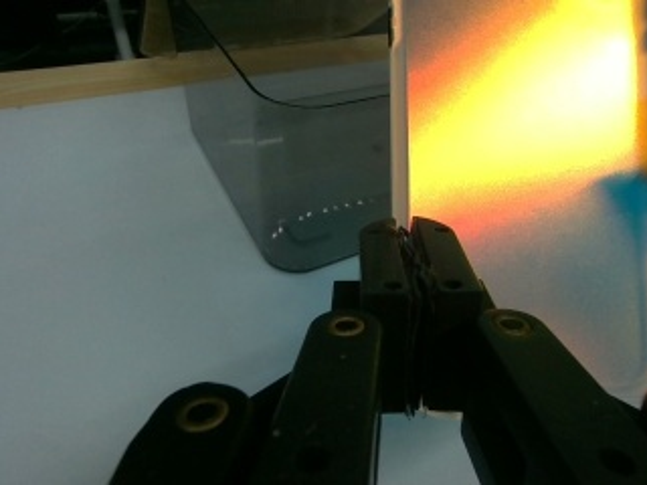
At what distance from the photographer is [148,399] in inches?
7.30

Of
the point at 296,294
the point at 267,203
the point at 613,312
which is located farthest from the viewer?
the point at 296,294

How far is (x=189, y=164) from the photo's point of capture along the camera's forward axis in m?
0.29

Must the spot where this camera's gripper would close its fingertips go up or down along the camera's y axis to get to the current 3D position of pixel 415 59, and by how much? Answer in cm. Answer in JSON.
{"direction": "up", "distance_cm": 5.3}

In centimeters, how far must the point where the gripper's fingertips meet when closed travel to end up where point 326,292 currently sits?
11.8

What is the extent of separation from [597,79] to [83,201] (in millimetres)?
258

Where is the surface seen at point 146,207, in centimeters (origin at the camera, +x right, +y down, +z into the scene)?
(-10.1, -2.0, 26.1)

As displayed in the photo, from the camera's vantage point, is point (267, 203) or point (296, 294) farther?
point (296, 294)

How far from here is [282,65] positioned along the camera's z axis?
0.40m

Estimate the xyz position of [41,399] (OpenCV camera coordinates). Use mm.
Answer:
(-111, 62, 183)

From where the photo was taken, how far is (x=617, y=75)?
0.332ft

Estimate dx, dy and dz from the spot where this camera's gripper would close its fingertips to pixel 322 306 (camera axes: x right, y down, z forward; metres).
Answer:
(-0.020, 0.024, 0.109)

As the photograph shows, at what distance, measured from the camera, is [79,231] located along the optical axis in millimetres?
245

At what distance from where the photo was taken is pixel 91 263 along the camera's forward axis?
23.1 centimetres

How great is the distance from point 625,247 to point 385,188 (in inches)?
5.06

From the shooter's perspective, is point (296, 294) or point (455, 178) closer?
point (455, 178)

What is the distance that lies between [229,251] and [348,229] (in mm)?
67

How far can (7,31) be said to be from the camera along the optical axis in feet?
4.68

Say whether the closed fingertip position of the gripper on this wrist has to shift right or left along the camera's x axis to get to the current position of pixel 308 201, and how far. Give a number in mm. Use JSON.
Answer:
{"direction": "left", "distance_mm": 26}

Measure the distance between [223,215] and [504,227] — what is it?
19.0 centimetres

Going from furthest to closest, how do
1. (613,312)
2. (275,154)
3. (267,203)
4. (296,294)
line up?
(296,294) > (267,203) > (275,154) > (613,312)

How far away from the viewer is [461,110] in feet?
0.35

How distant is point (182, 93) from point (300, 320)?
0.22m

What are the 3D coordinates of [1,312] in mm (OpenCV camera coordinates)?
(-144, 31, 209)

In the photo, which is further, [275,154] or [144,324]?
[144,324]

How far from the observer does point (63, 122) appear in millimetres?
311

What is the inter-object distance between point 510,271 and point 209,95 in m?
0.19
